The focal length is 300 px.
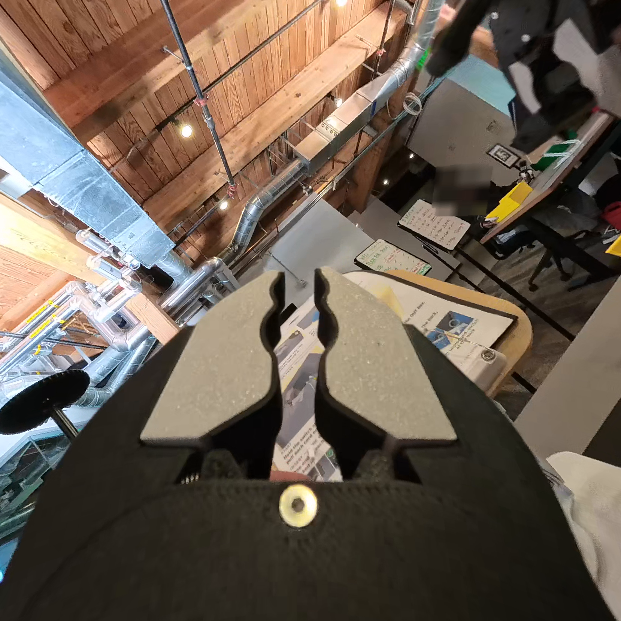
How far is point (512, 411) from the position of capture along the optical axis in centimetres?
186.3

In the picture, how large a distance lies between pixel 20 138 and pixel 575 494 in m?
2.00

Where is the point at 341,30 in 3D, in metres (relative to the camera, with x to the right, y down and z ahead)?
(0.365, -3.367, 3.469)

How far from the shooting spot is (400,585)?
0.04 metres

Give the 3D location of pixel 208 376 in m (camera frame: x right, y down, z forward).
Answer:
(-0.026, 0.016, 0.076)

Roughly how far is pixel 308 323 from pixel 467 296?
0.789 feet

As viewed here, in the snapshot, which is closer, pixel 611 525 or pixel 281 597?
pixel 281 597

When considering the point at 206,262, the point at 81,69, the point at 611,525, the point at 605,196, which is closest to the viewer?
the point at 611,525

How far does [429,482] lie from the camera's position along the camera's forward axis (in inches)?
2.27

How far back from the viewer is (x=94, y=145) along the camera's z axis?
2.26m

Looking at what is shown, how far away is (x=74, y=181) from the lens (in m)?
1.53

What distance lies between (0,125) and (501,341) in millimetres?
1849

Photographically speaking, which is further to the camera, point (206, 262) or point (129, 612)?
point (206, 262)

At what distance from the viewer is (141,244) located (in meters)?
2.24

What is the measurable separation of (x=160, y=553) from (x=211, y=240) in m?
4.54

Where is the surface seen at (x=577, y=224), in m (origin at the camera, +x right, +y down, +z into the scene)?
(2.067, -0.682, 2.393)

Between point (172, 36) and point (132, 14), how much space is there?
284 mm

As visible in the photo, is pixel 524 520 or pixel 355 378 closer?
pixel 524 520

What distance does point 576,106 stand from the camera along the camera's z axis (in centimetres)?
27.4

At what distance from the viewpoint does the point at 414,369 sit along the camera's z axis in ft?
0.26

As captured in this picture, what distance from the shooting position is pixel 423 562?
0.150 feet

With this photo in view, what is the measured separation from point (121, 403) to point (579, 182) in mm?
2624

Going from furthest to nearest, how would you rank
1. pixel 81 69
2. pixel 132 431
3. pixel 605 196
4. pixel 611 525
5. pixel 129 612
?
pixel 605 196 → pixel 81 69 → pixel 611 525 → pixel 132 431 → pixel 129 612
